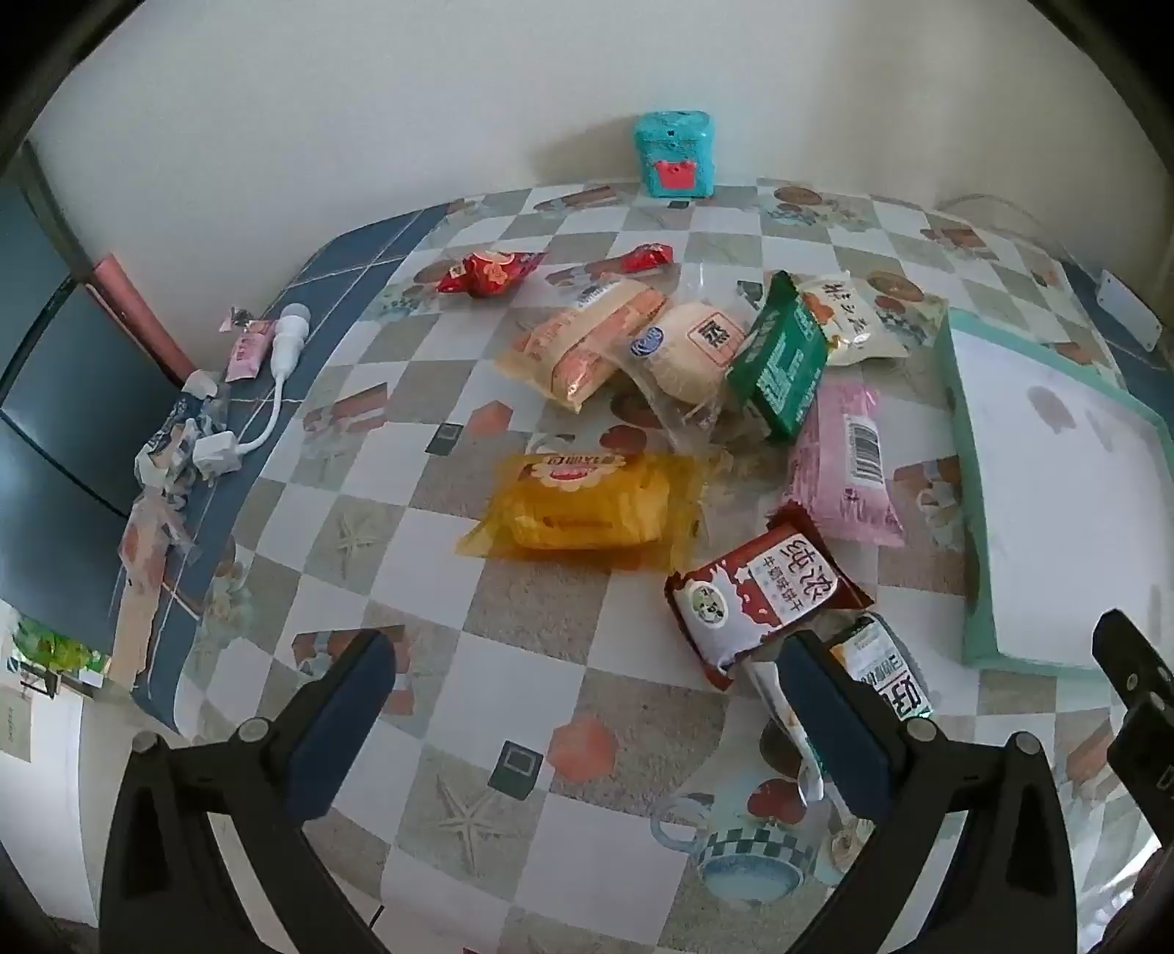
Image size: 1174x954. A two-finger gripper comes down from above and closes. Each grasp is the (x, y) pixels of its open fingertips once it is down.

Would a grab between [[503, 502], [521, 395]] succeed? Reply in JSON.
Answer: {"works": false, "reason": "finger_hits_object"}

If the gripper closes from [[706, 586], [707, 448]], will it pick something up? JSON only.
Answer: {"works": false, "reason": "slips"}

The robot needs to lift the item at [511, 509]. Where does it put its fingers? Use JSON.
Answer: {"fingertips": [[579, 589], [595, 440]]}

